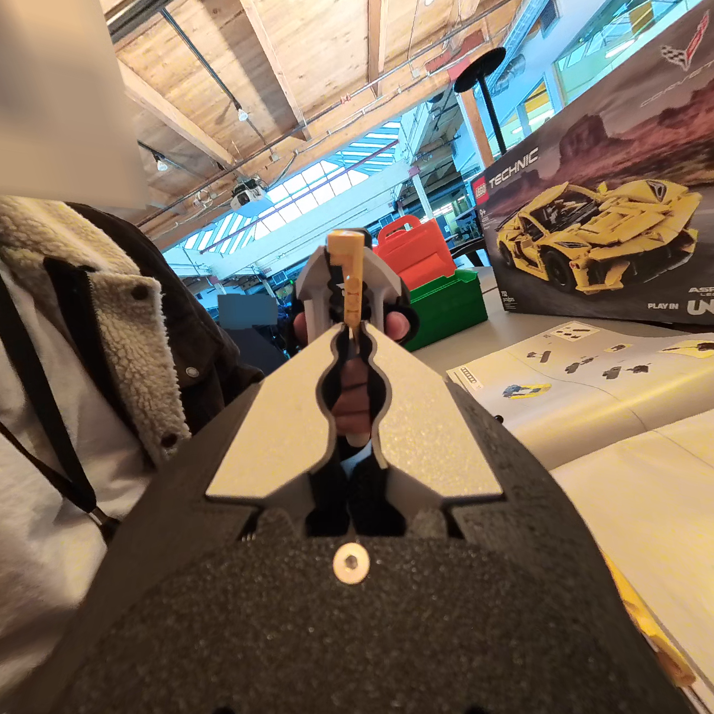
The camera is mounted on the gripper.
nearer of pixel (298, 485) and pixel (376, 55): pixel (298, 485)
greater camera distance (pixel (254, 23), pixel (607, 356)): pixel (254, 23)
pixel (84, 545) depth estimate: 0.24 m
pixel (679, 311) distance to camera: 0.31 m
pixel (74, 244) camera distance: 0.28 m
pixel (254, 23) / pixel (679, 311) distance: 3.83 m
